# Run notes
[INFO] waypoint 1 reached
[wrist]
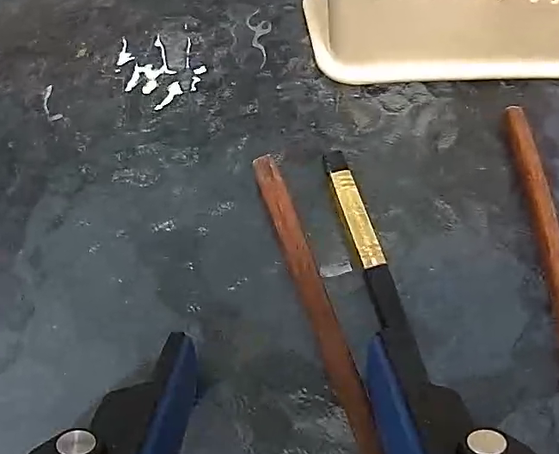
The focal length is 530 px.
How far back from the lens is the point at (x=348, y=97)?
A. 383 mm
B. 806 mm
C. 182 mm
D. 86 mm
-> C.
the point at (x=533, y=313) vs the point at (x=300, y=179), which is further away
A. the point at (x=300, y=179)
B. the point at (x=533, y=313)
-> A.
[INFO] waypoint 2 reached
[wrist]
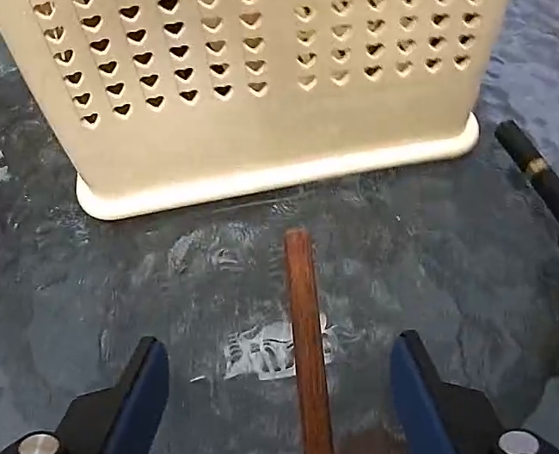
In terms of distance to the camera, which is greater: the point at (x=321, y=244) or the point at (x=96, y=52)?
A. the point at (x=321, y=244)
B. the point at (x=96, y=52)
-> A.
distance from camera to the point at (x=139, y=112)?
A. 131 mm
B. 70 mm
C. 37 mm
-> A.
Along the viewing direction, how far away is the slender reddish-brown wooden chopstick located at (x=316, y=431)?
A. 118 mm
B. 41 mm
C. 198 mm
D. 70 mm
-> A.
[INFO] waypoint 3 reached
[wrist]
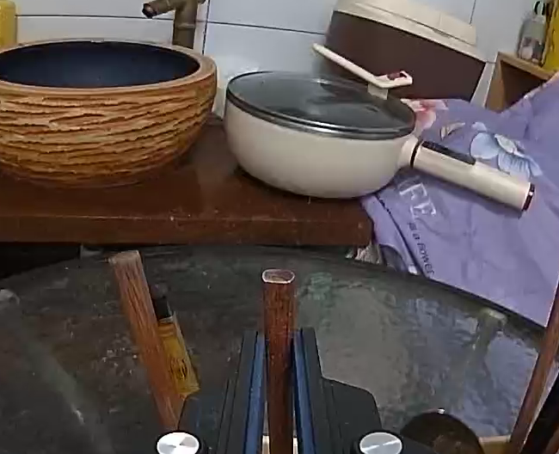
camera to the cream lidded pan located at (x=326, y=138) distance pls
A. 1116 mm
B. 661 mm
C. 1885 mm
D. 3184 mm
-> B.
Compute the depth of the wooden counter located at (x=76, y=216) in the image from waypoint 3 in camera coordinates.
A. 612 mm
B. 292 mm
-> A.
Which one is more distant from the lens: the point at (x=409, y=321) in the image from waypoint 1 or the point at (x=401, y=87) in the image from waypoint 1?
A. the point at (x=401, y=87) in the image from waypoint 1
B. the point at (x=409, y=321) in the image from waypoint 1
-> A.
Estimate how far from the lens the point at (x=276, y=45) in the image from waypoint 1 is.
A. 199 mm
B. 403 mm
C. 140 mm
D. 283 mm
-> A.
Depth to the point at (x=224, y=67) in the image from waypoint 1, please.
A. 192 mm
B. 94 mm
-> A.
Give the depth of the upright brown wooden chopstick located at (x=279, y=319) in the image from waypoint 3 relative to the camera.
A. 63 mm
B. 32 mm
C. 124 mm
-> C.
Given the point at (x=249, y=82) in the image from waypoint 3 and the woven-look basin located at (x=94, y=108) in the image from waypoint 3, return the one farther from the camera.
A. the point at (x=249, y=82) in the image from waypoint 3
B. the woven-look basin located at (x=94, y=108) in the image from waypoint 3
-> A.
